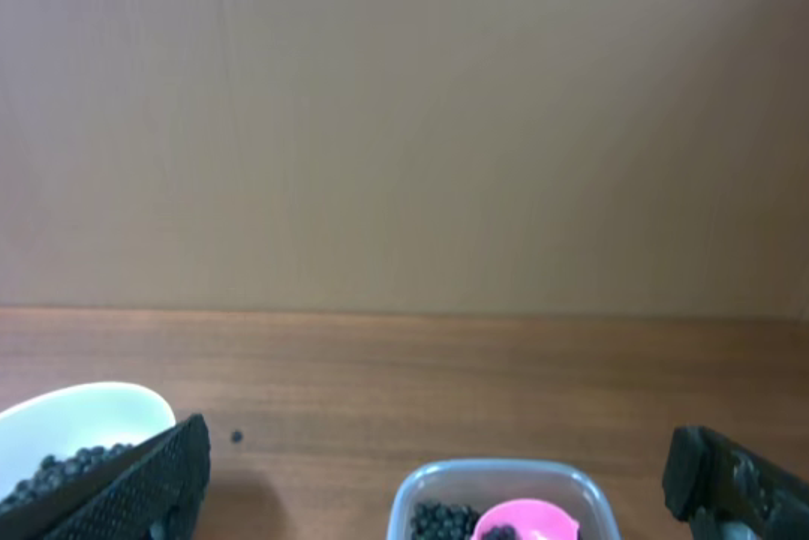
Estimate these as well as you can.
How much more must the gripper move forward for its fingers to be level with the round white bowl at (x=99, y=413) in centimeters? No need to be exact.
Ignoring sideways offset, the round white bowl is ahead of the fingertips along the tool axis by 25 cm.
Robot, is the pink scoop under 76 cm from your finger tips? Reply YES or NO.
YES
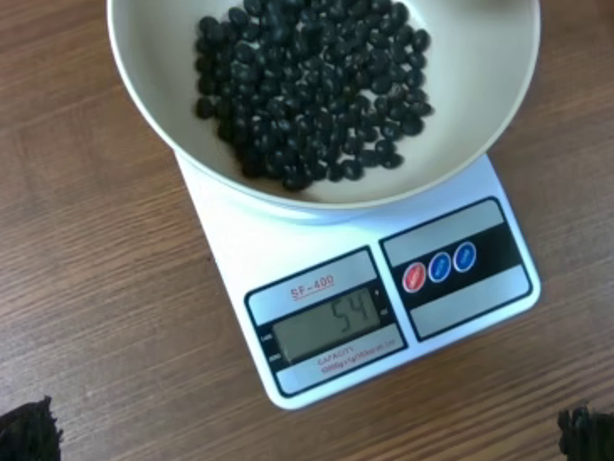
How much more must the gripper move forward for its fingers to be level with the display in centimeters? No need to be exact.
Ignoring sideways offset, the display is ahead of the fingertips along the tool axis by 16 cm.
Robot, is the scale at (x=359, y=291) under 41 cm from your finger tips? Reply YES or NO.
YES
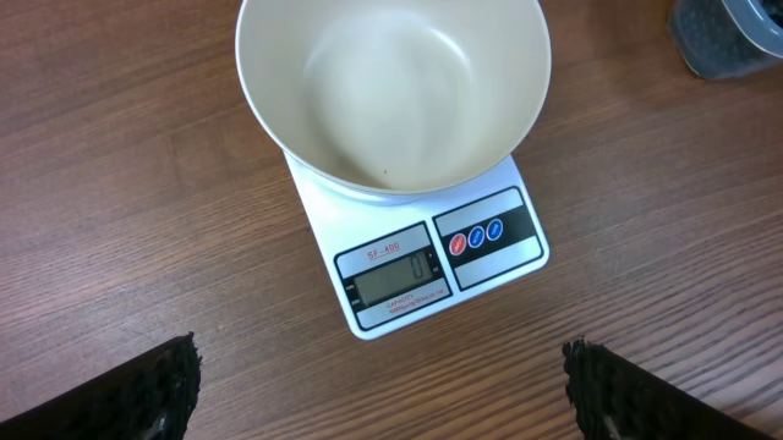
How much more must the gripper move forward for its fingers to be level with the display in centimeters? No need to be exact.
Ignoring sideways offset, the display is ahead of the fingertips along the tool axis by 15 cm.
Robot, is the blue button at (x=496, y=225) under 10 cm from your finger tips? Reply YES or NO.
NO
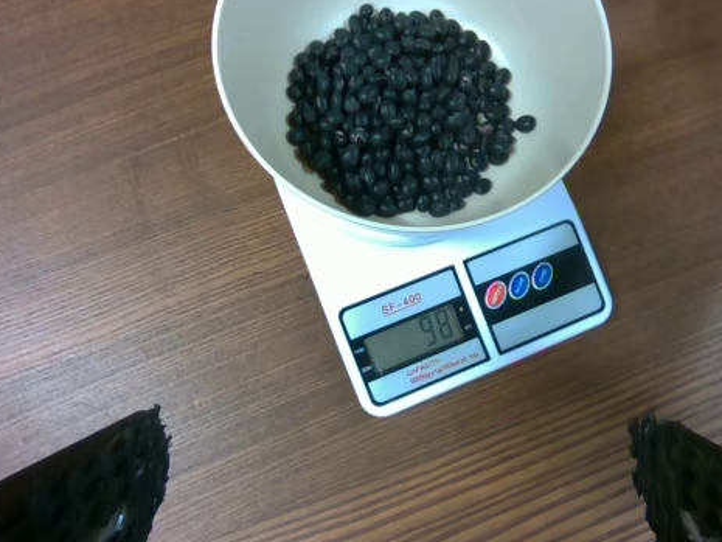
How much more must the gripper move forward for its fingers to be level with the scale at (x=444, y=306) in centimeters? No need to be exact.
Ignoring sideways offset, the scale is ahead of the fingertips along the tool axis by 16 cm.
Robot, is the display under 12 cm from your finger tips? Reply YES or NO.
NO
